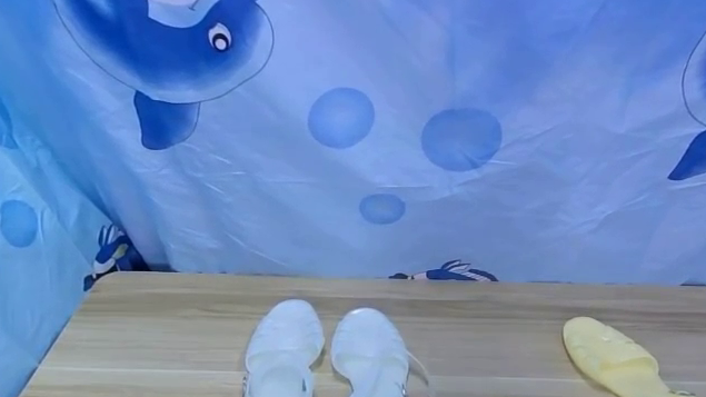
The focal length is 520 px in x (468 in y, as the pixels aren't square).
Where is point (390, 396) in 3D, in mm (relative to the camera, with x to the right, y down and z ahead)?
(40, 240, 536)

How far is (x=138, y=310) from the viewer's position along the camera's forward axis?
0.710 metres

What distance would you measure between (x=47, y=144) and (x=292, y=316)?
393 millimetres

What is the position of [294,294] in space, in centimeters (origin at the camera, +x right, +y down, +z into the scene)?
(-8.4, 15.4, 74.1)

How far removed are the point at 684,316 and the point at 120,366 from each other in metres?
0.742

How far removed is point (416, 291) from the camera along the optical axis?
726mm

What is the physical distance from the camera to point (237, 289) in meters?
0.747

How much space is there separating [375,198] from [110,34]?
326mm

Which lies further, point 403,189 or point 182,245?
point 182,245

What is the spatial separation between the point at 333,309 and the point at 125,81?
395 millimetres

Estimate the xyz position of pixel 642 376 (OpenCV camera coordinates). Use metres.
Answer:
(0.343, 0.230, 0.554)

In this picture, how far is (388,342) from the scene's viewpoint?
2.015 ft

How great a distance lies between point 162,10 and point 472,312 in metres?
0.515

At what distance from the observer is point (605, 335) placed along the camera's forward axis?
61.7 cm

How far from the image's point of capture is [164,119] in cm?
62.5

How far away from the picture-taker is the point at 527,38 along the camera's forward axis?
49.2cm

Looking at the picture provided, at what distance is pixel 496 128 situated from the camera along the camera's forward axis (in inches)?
22.46

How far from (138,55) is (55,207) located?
25.9 cm

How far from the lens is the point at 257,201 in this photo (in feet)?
2.210
